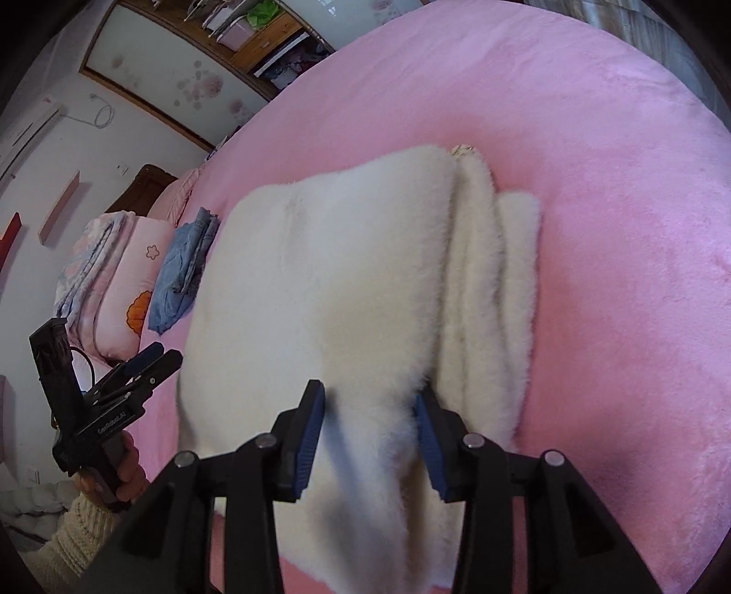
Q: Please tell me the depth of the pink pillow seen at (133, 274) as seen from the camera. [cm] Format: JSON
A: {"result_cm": 80.6}
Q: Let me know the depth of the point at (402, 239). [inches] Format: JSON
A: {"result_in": 5.6}
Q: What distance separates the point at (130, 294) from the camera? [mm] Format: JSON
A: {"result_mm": 783}
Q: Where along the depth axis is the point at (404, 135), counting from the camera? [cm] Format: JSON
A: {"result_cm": 25.4}
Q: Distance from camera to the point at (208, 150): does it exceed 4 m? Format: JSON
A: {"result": false}
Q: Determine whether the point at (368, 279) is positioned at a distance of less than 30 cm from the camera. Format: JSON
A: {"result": true}
